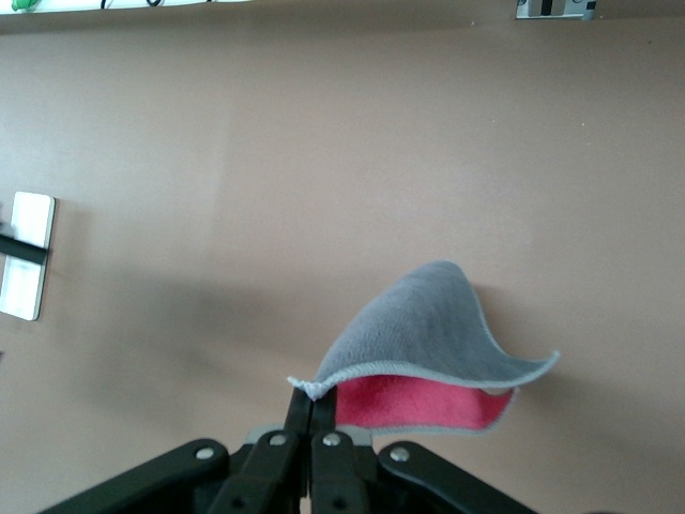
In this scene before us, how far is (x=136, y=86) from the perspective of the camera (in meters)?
0.745

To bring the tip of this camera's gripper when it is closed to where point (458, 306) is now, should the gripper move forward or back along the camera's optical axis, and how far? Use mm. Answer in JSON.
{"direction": "forward", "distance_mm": 138}

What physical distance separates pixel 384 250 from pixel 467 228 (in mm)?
108

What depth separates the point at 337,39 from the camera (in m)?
0.595

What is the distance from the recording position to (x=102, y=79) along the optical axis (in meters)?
0.781

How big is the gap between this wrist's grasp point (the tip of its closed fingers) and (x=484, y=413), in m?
0.107

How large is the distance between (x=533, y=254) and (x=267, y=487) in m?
0.458

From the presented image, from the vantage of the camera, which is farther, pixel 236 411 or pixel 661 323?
pixel 236 411

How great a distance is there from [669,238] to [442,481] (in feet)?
1.520

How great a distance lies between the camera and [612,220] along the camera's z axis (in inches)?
17.71

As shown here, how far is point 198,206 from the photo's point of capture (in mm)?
674

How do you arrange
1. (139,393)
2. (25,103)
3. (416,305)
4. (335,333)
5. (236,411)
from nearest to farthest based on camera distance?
(416,305) → (335,333) → (236,411) → (139,393) → (25,103)

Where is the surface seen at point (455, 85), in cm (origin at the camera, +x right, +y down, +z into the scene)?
(14.0, -22.1, 52.5)

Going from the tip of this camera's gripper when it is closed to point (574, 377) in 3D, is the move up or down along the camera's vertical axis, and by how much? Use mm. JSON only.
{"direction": "down", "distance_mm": 72}

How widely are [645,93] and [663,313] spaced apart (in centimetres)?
23.6

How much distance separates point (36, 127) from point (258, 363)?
0.706 metres

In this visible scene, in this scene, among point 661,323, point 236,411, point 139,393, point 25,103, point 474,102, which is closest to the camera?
point 661,323

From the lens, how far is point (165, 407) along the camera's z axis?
679 millimetres

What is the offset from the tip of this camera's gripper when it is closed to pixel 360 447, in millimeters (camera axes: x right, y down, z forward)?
(15, -4, -42)

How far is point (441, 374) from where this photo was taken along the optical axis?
18.3 cm

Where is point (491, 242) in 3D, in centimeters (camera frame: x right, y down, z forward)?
(17.6, -1.9, 49.8)

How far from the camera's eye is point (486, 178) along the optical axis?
50.5 centimetres

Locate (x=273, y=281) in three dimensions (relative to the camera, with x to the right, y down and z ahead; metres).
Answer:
(-0.106, 0.033, 0.611)

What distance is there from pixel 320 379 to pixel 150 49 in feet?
2.612

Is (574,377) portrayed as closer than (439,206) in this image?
Yes

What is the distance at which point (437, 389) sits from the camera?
0.675ft

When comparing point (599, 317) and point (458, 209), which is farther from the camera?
point (458, 209)
